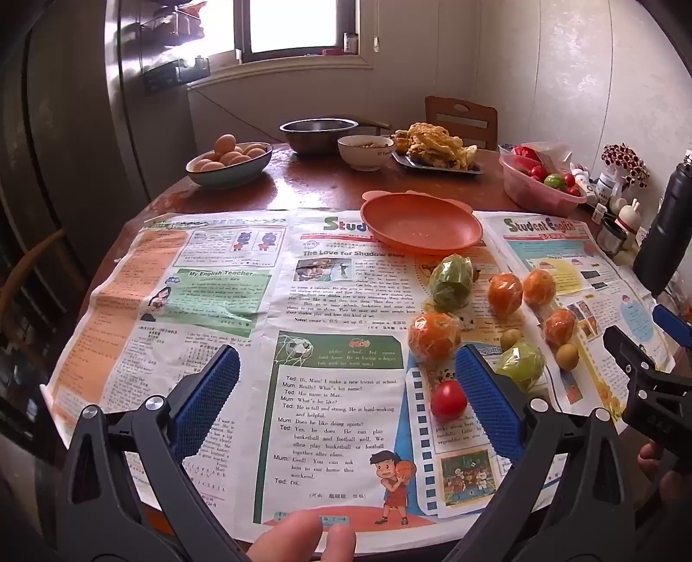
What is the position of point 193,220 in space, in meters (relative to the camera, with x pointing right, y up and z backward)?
(-0.234, 0.085, -0.353)

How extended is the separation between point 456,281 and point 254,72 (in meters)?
1.309

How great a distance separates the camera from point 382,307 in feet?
0.804

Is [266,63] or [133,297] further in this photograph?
[266,63]

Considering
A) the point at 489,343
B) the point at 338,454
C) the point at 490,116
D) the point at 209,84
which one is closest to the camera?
the point at 338,454

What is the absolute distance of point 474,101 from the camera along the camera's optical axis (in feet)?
3.817

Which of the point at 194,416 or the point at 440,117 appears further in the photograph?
the point at 440,117

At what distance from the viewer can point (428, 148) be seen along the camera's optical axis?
0.530 metres

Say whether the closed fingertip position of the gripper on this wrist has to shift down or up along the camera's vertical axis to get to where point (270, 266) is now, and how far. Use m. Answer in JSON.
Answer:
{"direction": "up", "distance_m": 0.046}

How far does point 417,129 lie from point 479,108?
0.886 m

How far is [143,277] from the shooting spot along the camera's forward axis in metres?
0.272

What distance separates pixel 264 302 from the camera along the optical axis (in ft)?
0.809

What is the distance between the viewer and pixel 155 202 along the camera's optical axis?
438 millimetres

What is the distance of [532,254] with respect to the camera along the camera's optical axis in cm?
31.5

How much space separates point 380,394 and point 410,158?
54.2 centimetres

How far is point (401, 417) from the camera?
16.9cm

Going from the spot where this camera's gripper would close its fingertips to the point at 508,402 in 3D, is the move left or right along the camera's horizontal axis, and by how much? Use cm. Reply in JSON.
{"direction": "right", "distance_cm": 5.1}

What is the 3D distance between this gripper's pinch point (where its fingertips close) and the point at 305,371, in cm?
8.3

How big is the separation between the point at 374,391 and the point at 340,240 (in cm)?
18.9

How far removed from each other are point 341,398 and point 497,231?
1.063ft

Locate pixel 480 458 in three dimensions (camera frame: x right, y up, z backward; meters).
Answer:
(0.095, -0.129, -0.138)

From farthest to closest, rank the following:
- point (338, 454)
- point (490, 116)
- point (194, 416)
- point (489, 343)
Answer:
point (490, 116)
point (489, 343)
point (338, 454)
point (194, 416)

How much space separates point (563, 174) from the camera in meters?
0.427

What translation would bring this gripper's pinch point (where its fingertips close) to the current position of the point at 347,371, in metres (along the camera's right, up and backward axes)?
(0.001, -0.038, -0.067)

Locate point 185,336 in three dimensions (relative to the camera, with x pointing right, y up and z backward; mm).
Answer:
(-150, -56, -212)

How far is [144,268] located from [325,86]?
1207 millimetres
